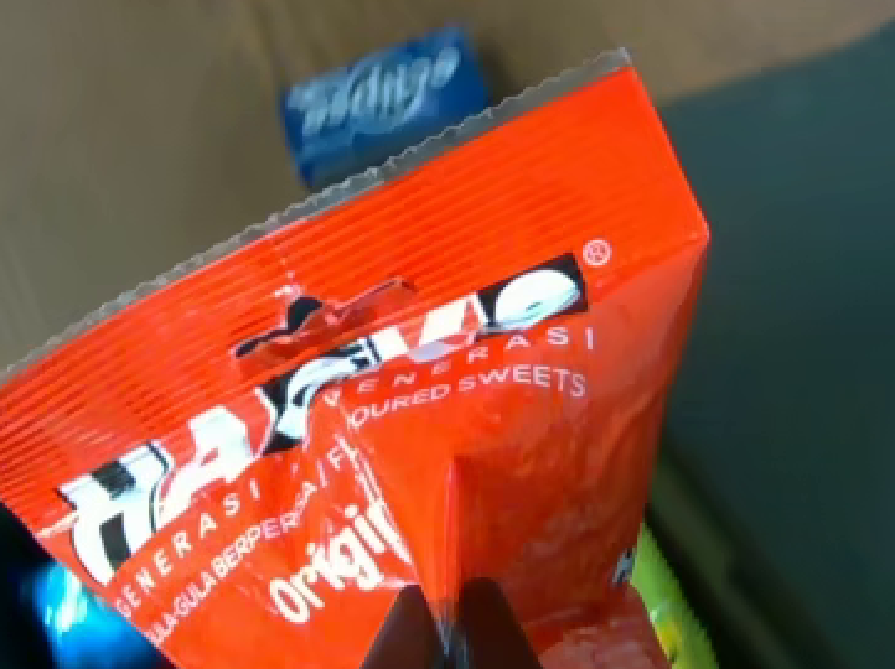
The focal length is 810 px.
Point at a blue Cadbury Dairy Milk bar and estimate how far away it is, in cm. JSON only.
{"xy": [390, 97], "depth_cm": 29.9}
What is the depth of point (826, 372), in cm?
25.2
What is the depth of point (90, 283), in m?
0.33
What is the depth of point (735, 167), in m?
0.27
